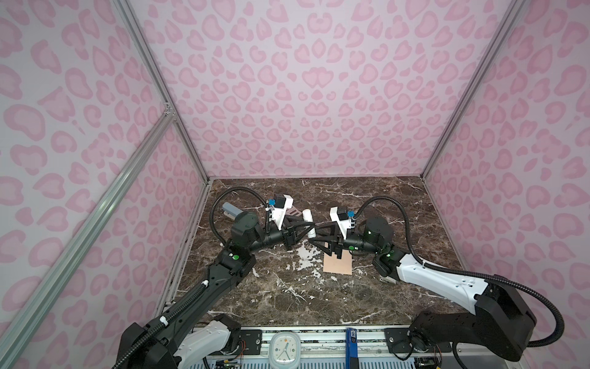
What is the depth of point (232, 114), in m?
1.000
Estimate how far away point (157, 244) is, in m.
0.891
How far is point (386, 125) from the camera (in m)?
1.042
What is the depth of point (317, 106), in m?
0.978
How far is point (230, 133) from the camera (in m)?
1.072
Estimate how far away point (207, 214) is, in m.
1.090
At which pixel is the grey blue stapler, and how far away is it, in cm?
(231, 211), 103.0 cm
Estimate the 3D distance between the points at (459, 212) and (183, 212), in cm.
125.3
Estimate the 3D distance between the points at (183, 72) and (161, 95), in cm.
12.5
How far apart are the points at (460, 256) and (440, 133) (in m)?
0.558
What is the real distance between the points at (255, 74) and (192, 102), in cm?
29.7
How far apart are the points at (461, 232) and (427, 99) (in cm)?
59.1
